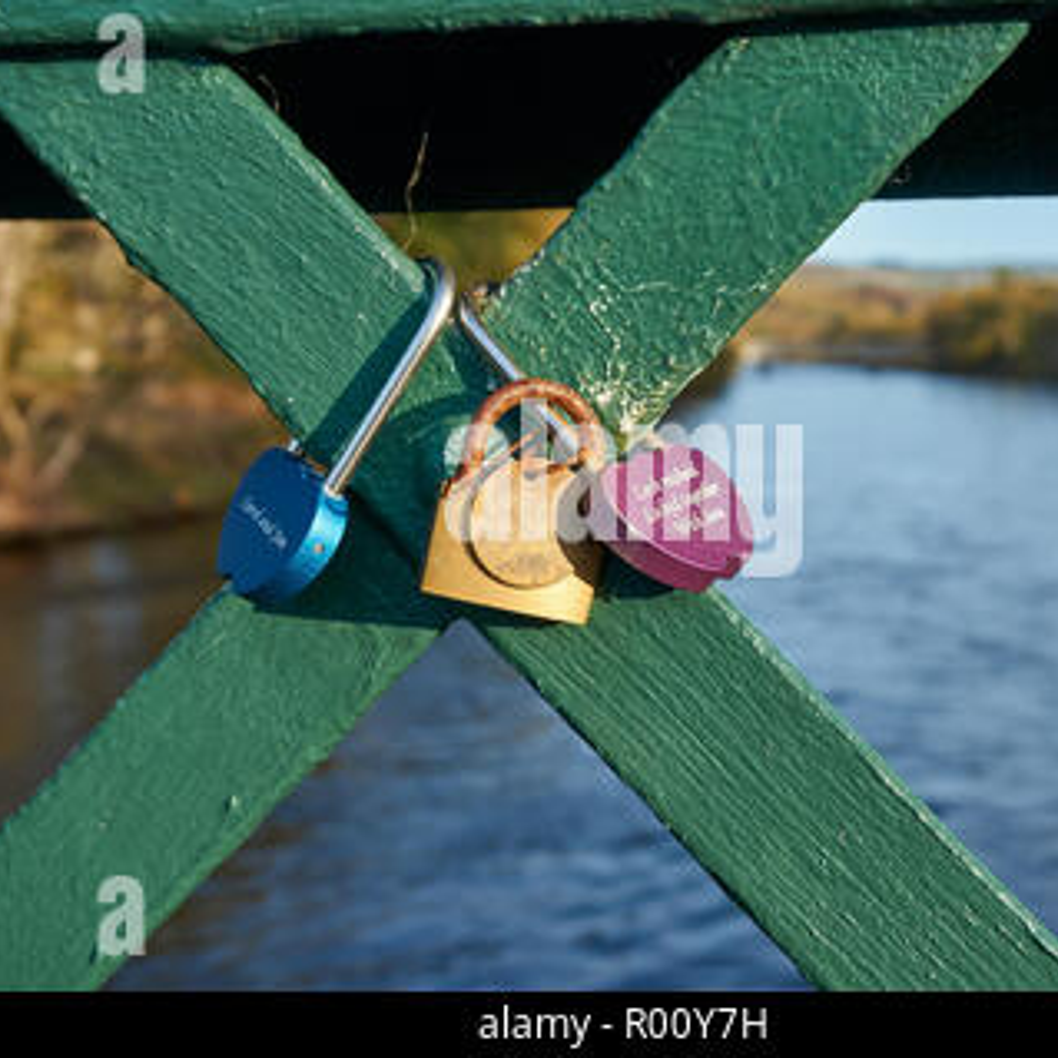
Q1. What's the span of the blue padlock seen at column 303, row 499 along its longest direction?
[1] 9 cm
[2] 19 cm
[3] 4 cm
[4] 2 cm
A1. 1

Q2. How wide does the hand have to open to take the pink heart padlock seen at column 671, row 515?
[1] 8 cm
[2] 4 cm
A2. 2

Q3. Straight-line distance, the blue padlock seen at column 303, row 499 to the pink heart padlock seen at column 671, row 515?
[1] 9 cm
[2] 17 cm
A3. 1

